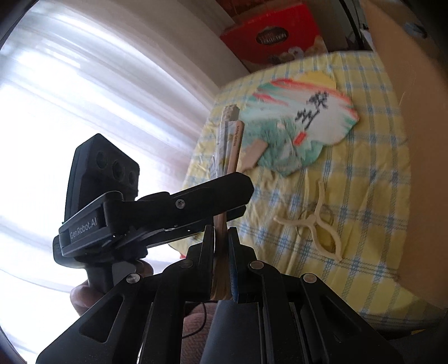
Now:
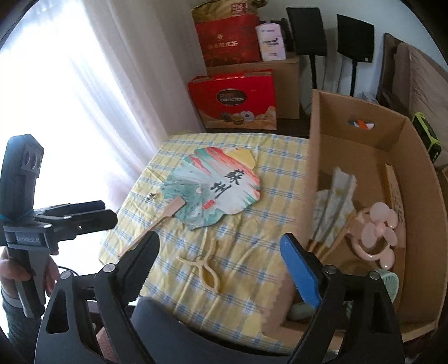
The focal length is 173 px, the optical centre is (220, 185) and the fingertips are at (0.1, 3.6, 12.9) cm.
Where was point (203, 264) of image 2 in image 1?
[315, 220]
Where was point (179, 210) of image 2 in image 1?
[262, 156]
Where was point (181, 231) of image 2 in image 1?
[271, 182]
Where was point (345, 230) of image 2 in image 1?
out of view
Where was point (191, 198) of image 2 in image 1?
[274, 136]
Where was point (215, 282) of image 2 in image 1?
[336, 243]
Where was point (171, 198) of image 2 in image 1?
[247, 145]
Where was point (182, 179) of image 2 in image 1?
[254, 120]
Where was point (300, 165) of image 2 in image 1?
[383, 78]
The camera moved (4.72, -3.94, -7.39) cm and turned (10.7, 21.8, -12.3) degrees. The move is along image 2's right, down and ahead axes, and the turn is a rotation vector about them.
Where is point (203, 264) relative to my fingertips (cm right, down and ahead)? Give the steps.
In image 1: (315, 220)
Lens distortion: too large to triangulate
Estimated depth ≈ 24.3 cm
Right of the camera ≈ -2.6 cm
Down from the camera ≈ 12.1 cm
Offset = (right, down, depth) − fingertips = (-2.6, 12.1, 24.3) − (0.1, 3.6, 12.9) = (-2.7, 8.5, 11.4) cm
If I closed now, would that point be between the fingertips? no
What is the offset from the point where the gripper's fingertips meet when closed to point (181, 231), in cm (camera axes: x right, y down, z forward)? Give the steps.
In image 1: (271, 182)
Lens distortion: too large to triangulate
Estimated depth ≈ 29.5 cm
Right of the camera ≈ -7.0 cm
Down from the camera ≈ 8.1 cm
Offset = (right, down, depth) − fingertips = (-7.0, 8.1, 29.5) − (0.1, 3.6, 12.9) = (-7.1, 4.5, 16.6) cm
If I closed now, would that point be between the fingertips? no
